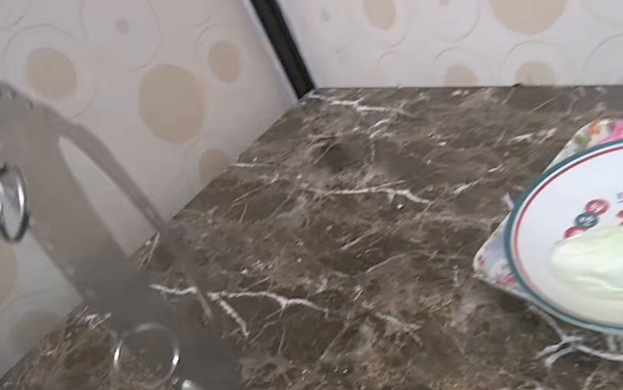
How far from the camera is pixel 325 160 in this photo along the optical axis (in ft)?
2.25

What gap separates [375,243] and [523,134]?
0.20 meters

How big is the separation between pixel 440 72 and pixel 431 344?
1.495ft

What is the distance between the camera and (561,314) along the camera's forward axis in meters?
0.31

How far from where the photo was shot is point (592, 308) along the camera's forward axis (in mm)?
305

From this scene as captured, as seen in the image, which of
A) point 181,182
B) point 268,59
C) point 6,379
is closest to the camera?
point 6,379

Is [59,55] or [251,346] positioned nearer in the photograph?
[251,346]

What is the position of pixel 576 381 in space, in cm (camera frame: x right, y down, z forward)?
(17.5, 11.3, 30.0)

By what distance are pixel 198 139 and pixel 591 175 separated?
23.58 inches

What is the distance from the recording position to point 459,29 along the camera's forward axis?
0.67m

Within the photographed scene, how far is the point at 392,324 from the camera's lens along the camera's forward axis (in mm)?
413

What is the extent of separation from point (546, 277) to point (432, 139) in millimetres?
286

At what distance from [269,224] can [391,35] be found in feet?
1.07

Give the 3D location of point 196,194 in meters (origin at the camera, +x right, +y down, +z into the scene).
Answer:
(-0.175, 0.004, 0.845)

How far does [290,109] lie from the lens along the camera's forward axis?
0.88 metres

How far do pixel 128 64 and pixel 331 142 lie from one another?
297 millimetres

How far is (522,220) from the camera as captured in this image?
40.1 centimetres

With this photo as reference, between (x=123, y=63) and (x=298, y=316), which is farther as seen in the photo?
(x=123, y=63)

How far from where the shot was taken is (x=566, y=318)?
1.012 ft

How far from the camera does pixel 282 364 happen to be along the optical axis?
1.441 feet

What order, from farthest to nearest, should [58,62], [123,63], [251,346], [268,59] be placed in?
[268,59], [123,63], [58,62], [251,346]

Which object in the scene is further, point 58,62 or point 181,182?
point 181,182

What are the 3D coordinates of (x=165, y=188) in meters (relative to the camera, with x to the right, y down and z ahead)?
(-0.213, -0.003, 0.812)
